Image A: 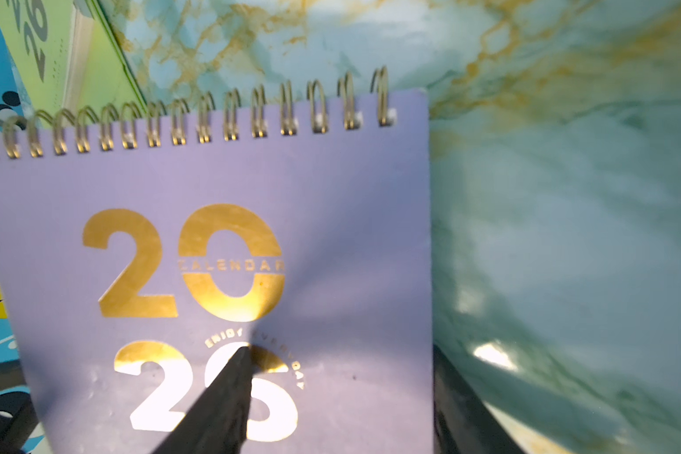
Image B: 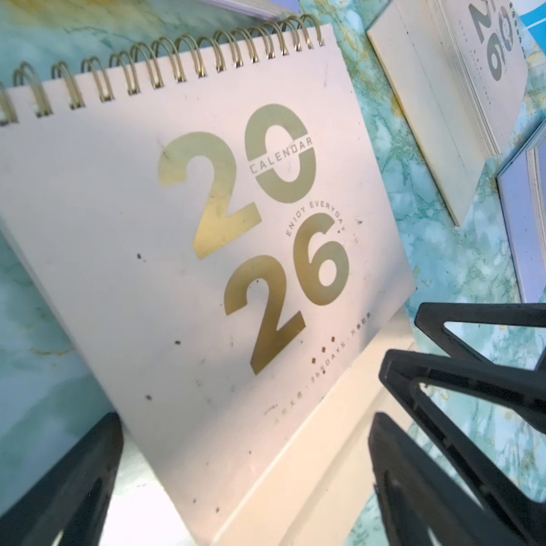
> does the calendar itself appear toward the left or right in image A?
Left.
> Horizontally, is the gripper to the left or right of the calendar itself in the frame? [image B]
Right.
